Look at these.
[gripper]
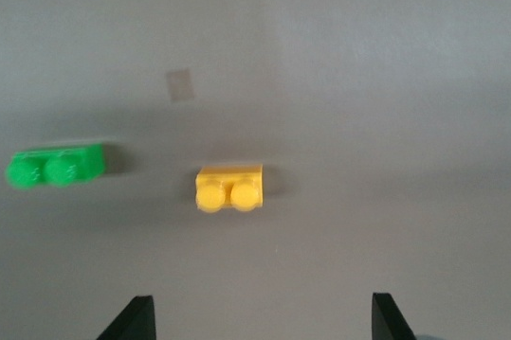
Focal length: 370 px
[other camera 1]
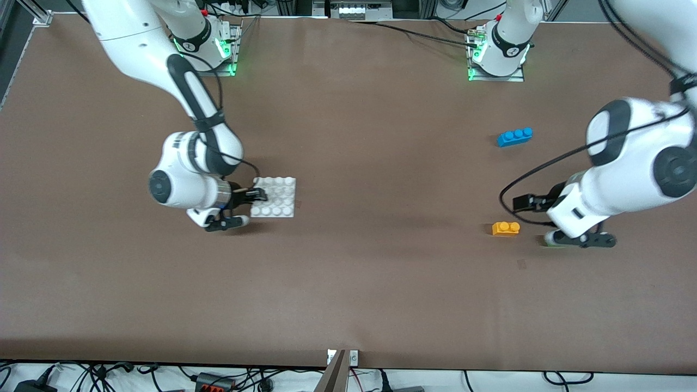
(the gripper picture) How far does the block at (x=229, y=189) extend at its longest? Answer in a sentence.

The true length of the block at (x=229, y=189), not its pixel size, is 6.3 centimetres.

